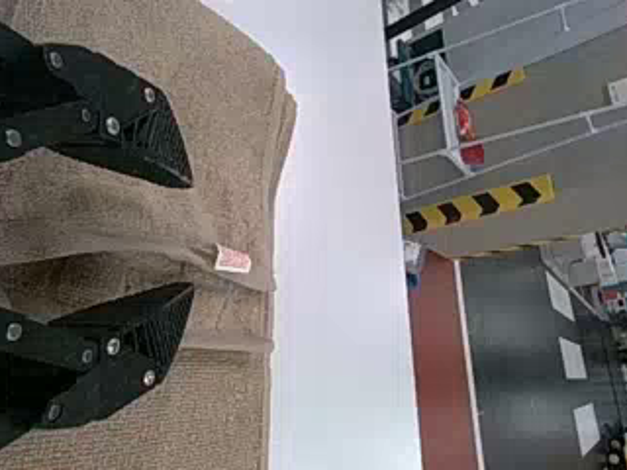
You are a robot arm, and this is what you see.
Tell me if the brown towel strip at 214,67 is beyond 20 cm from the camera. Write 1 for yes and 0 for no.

1

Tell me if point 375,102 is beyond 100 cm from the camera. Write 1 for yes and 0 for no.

0

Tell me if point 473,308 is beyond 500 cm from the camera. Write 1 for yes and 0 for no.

0

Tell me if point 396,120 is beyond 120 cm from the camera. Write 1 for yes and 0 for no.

1

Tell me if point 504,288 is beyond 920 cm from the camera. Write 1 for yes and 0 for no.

0

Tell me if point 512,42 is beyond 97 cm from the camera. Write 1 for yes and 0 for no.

1

